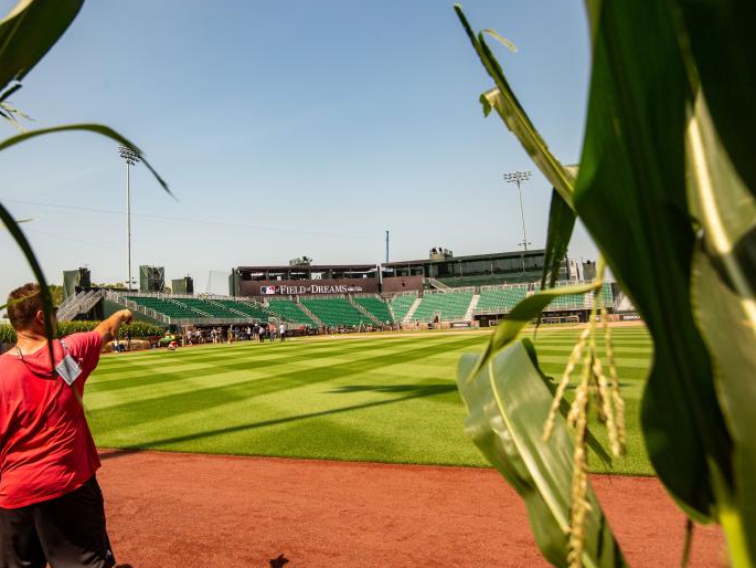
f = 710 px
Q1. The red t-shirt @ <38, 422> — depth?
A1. around 2996 mm

